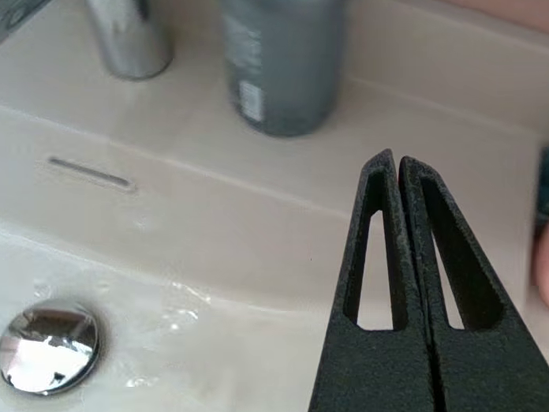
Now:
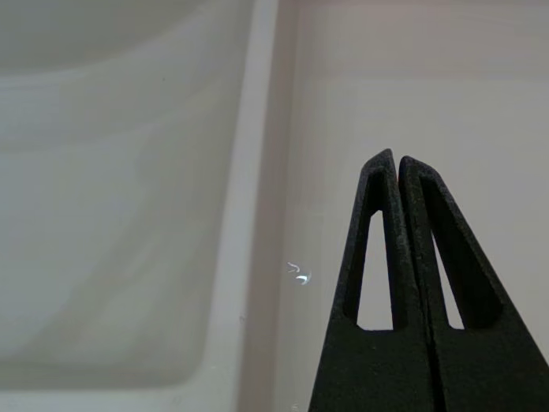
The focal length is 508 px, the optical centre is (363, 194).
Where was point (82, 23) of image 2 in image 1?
[267, 271]
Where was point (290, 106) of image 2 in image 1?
out of view
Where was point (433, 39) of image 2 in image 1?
out of view
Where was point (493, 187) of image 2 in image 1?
out of view
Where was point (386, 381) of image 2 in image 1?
on the gripper
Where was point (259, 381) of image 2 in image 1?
out of view
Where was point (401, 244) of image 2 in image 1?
on the gripper
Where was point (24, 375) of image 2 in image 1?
out of view
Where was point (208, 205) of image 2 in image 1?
out of view
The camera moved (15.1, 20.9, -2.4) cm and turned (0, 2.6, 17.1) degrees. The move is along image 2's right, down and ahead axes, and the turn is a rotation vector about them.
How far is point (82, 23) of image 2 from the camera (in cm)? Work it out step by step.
Same point in image 1: (267, 271)
Lens distortion: small
With the camera's turn undone = (267, 271) rotated by (0, -2.6, -17.1) degrees = (270, 300)
Disparity in y = 300 - 23 = 277 px
Pixels from centre = 300 - 194 = 106 px
Depth = (focal length × move down - pixels from centre × move ahead) / disparity = (508 × 20.9 - 106 × (-2.4)) / 277 = (10617.2 - (-254.4)) / 277 = 10871.6 / 277 = 39.2 cm
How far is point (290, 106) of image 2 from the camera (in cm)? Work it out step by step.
Same point in image 1: out of view, so can't triangulate
Depth by eye ≈ 33.2 cm
